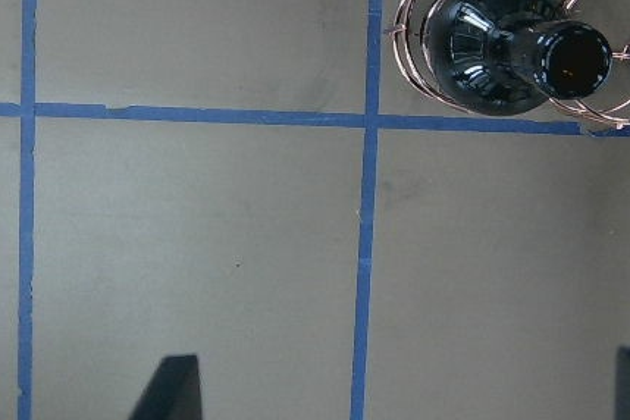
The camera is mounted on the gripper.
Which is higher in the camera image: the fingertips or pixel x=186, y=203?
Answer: Pixel x=186, y=203.
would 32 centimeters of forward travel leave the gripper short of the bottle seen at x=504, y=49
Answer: No.
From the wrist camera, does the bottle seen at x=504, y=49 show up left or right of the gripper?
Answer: right
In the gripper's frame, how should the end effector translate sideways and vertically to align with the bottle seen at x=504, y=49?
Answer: Right by 5.4 centimeters, up by 7.1 centimeters.
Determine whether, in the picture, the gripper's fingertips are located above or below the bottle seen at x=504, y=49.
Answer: Below.
